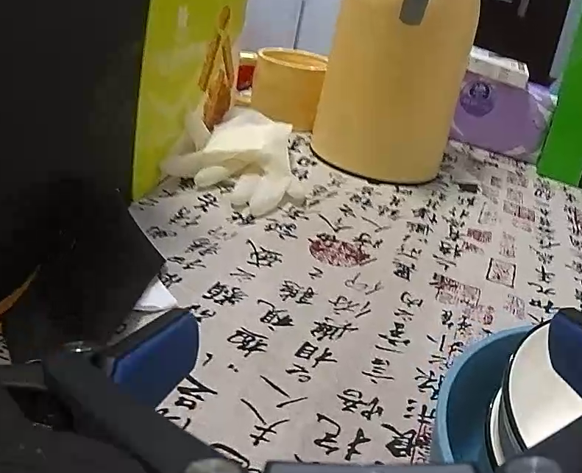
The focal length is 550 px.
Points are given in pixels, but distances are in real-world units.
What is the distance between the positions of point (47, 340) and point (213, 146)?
9.53 inches

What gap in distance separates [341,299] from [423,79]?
25.0cm

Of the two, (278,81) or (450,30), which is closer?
(450,30)

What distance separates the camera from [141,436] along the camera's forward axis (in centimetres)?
7.3

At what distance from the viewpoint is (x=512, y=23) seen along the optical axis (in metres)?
4.397

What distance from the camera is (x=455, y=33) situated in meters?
0.477

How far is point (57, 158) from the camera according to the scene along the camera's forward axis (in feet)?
0.992

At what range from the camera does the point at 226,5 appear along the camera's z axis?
477 mm

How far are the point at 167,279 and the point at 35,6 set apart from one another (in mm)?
180

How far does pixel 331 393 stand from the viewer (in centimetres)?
28.0

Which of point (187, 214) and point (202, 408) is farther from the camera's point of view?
point (187, 214)

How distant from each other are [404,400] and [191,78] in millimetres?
312

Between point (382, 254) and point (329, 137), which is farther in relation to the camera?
point (329, 137)

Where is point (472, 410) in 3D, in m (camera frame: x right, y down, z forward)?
(0.068, 0.070, 0.200)

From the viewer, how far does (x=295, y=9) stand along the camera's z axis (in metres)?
2.845

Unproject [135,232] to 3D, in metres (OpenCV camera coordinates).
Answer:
(-0.098, -0.001, 0.336)

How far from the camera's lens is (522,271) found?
423 millimetres

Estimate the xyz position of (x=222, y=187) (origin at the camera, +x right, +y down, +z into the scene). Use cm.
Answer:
(-5.8, -4.1, 46.0)

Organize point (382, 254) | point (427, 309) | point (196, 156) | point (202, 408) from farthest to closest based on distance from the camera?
point (196, 156) → point (382, 254) → point (427, 309) → point (202, 408)

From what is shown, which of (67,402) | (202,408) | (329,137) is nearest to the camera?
(67,402)

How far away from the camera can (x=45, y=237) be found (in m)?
0.315

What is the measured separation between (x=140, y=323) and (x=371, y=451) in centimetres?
14.3

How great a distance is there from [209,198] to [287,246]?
0.083 metres
